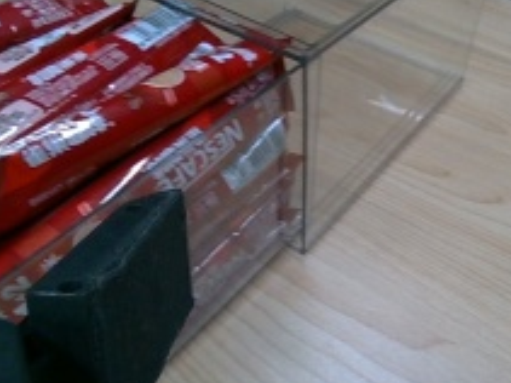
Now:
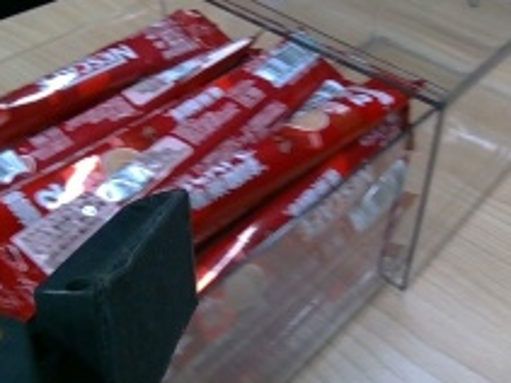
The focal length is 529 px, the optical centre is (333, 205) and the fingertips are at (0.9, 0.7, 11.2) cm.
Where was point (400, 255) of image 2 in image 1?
[295, 218]
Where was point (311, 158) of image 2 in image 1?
[168, 115]
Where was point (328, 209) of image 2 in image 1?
[190, 166]
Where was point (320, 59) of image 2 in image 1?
[195, 22]
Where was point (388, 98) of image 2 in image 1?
[251, 55]
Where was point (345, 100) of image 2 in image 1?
[206, 58]
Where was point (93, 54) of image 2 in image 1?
out of view
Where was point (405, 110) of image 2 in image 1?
[280, 69]
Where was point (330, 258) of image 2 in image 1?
[203, 218]
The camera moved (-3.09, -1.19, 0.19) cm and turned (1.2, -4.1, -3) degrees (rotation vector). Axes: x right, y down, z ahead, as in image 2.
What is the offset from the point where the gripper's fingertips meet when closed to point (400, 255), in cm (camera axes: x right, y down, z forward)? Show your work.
In image 1: (295, 218)
Lens distortion: small
Corrected for the turn = (295, 218) rotated by (-1.2, 4.1, 3) degrees = (332, 228)
Parallax in x = 332 − 400 = -68 px
Pixels from centre = 332 − 333 = -1 px
Depth = (focal length × move right − pixels from centre × move ahead) / parallax = (529 × (-3.09) − (-1) × 0.19) / (-68) = (-1634.61 − (-0.19)) / (-68) = -1634.42 / (-68) = 24.0 cm
Right of the camera = (x − centre x) × depth / focal length = (400 − 333) × 24.0 / 529 = 3.0 cm
Down from the camera = (y − centre y) × depth / focal length = (255 − 205) × 24.0 / 529 = 2.3 cm
From the fingertips = (right, down, depth) − fingertips = (3.0, 2.3, 24.0) − (0.9, 0.7, 11.2) = (2.1, 1.6, 12.8) cm
Between the fingers? no
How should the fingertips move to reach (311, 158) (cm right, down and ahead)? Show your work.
In image 1: (168, 115)
Lens distortion: small
Corrected for the turn = (168, 115) rotated by (-1.2, 4.1, 3) degrees = (214, 121)
Parallax in x = 214 − 311 = -97 px
Pixels from centre = 214 − 333 = -119 px
Depth = (focal length × move right − pixels from centre × move ahead) / parallax = (529 × (-3.09) − (-119) × 0.19) / (-97) = (-1634.61 − (-22.61)) / (-97) = -1612 / (-97) = 16.6 cm
Right of the camera = (x − centre x) × depth / focal length = (311 − 333) × 16.6 / 529 = -0.7 cm
Down from the camera = (y − centre y) × depth / focal length = (158 − 205) × 16.6 / 529 = -1.5 cm
From the fingertips = (right, down, depth) − fingertips = (-0.7, -1.5, 16.6) − (0.9, 0.7, 11.2) = (-1.6, -2.2, 5.4) cm
Between the fingers? no
